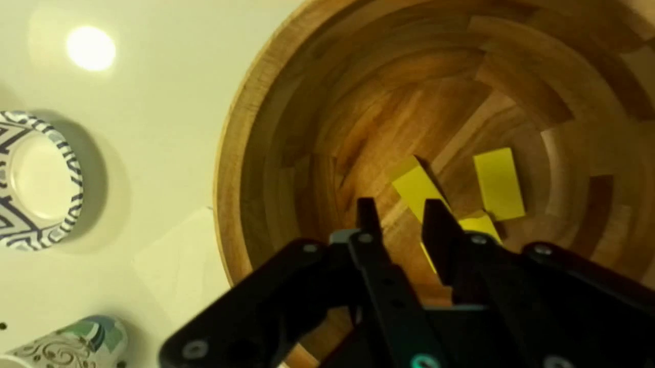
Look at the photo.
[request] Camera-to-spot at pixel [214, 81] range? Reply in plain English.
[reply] 38.1 cm or so.
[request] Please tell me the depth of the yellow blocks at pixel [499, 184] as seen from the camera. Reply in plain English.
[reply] Its depth is about 25.5 cm.
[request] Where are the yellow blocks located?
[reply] The yellow blocks are in the large round bowl.
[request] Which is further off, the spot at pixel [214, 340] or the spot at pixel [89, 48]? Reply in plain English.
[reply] The spot at pixel [89, 48], it's more distant.
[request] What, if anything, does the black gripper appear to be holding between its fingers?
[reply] Nothing appears to be held
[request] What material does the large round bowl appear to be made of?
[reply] Wood
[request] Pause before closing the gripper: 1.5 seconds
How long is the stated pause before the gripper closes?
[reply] The stated pause is 1.5 seconds.
